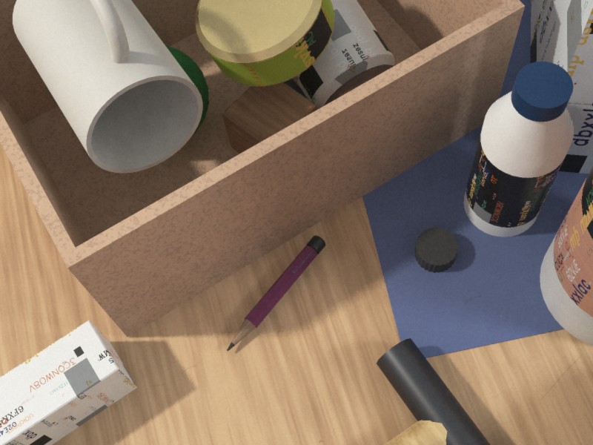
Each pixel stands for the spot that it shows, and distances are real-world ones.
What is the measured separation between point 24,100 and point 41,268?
0.126m

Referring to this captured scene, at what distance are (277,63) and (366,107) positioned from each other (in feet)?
0.215

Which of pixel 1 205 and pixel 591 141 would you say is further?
pixel 1 205

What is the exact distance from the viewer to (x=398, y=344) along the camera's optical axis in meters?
0.481

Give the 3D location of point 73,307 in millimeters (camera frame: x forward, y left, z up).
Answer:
(535, 151, -57)

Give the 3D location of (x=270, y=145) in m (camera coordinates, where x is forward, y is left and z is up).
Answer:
(0.438, 0.014, 0.042)

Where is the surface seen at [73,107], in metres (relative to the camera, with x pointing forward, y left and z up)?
(0.444, 0.124, 0.064)

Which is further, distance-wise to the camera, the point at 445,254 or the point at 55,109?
the point at 55,109

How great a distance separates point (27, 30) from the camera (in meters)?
0.477

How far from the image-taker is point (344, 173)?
20.10 inches

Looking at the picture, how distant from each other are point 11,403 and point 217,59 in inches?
9.42

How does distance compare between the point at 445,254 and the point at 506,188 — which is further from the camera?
the point at 445,254

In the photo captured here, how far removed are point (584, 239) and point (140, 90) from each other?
0.934 ft

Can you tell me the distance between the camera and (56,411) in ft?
1.512

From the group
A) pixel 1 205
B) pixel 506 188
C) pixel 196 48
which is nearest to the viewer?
pixel 506 188

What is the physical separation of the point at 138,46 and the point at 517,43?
0.993 ft

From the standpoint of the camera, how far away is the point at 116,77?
43.0 cm

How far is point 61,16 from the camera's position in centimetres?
45.9

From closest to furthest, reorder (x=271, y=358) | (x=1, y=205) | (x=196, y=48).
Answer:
1. (x=271, y=358)
2. (x=1, y=205)
3. (x=196, y=48)

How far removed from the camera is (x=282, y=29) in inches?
18.81

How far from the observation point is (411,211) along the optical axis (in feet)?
1.798

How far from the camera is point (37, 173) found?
1.514ft

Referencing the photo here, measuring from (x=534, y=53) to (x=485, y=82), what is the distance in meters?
0.080
